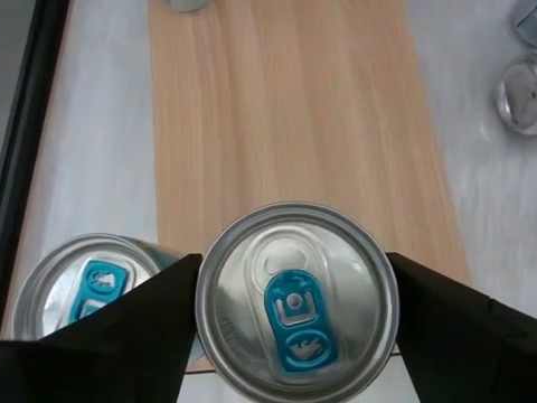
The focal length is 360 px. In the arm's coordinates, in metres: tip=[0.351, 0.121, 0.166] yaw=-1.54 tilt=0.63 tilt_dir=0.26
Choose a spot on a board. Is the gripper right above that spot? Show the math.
Board: at (279, 112)
Spot straight below the gripper: (287, 268)
Offset right in the image ~ -0.012 m
Offset up in the image ~ 0.121 m
Image right, in the arm's axes = (cos(yaw), sin(yaw)) = (cos(-1.54), sin(-1.54)) = (0.031, -1.000)
Image up, in the arm's axes = (-sin(yaw), cos(yaw)) = (1.000, 0.031)
Move = offset right * image right + offset up * image up = -0.012 * (0.031, -1.000) + 0.121 * (1.000, 0.031) = (0.121, 0.016) m
Goal = tip + move = (0.351, 0.121) + (0.121, 0.016) = (0.472, 0.137) m
Distance to move = sqrt(0.121**2 + 0.016**2) = 0.122 m
Lined up (within 0.02 m)? 0.122 >= 0.02, so no
